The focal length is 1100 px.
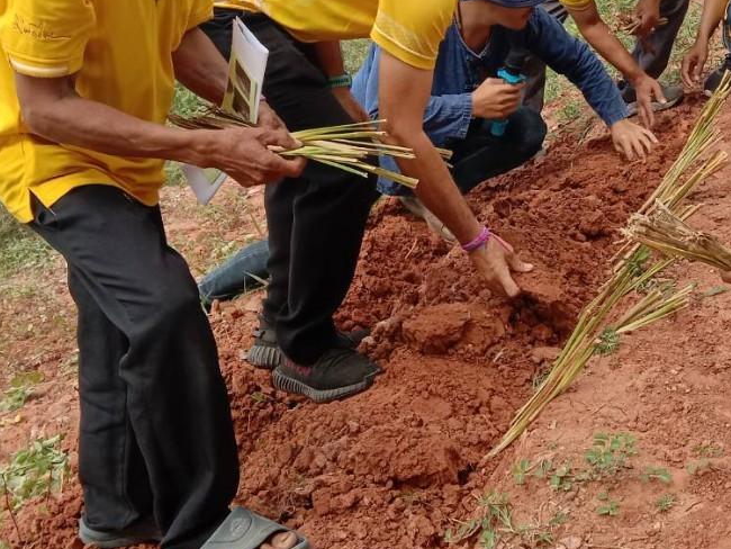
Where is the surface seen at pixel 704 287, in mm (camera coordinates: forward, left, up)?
(3203, -1009, -43)

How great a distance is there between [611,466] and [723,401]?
0.40m

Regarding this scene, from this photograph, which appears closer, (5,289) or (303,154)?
(303,154)

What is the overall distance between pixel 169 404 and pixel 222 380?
0.13 m

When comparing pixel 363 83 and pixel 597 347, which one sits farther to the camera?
pixel 363 83

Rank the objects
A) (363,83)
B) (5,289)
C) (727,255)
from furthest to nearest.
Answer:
(5,289)
(363,83)
(727,255)

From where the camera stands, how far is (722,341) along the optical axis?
9.71ft

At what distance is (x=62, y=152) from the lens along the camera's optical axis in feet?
7.89

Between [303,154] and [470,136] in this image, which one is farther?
[470,136]

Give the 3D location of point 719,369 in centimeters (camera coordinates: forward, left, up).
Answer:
(284, -93, -25)

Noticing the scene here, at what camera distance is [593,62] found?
14.1 feet

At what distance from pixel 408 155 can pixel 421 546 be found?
95 cm

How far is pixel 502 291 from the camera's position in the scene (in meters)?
3.37

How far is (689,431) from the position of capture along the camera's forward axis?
103 inches

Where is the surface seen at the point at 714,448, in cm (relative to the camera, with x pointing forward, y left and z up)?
(253, -81, -41)

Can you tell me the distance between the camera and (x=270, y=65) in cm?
304

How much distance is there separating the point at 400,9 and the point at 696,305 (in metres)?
1.24

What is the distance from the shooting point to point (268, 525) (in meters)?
2.63

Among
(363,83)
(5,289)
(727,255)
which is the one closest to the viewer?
(727,255)

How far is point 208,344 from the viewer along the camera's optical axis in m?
2.41

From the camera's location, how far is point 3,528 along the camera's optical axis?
3094 mm

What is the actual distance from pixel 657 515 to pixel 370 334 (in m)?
1.42

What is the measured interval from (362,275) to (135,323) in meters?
1.78
